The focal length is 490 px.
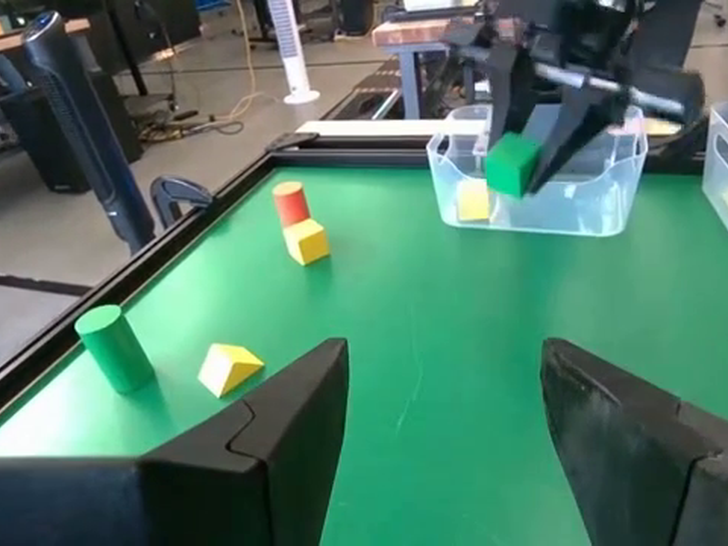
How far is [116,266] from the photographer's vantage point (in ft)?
7.66

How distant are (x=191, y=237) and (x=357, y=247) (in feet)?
0.64

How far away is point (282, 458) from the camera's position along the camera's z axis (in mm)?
64

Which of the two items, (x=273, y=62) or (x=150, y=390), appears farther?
(x=273, y=62)

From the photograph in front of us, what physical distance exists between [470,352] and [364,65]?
4.67 meters

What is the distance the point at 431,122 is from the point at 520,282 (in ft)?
1.32

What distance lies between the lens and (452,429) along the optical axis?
11.85 inches

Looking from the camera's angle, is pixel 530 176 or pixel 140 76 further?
pixel 140 76

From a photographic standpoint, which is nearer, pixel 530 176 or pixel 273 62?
pixel 530 176

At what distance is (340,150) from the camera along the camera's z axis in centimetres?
66.9

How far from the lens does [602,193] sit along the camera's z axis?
40.9 cm

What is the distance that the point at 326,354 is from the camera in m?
0.10

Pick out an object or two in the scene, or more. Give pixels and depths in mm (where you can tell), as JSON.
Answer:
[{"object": "clear tub", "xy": [540, 199]}, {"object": "block", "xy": [513, 163], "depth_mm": 321}]

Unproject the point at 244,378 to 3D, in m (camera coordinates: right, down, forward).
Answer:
(-0.087, 0.077, 0.368)

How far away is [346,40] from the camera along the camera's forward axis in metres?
5.33

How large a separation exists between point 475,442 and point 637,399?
23.5 centimetres

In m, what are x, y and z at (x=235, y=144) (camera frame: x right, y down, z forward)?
(-0.850, -0.857, 3.375)

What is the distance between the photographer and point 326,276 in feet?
1.51
